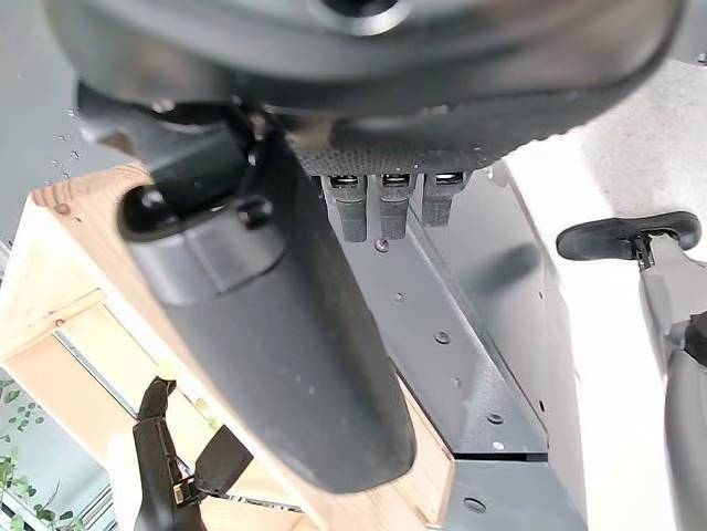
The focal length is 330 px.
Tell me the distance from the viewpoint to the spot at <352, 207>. The spot at <352, 207> is at a depth of 146 millimeters.
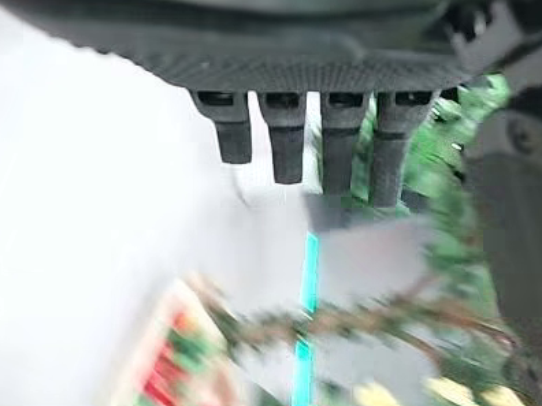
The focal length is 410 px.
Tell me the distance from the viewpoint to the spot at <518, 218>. The spot at <518, 218> is at a depth of 69 millimeters.
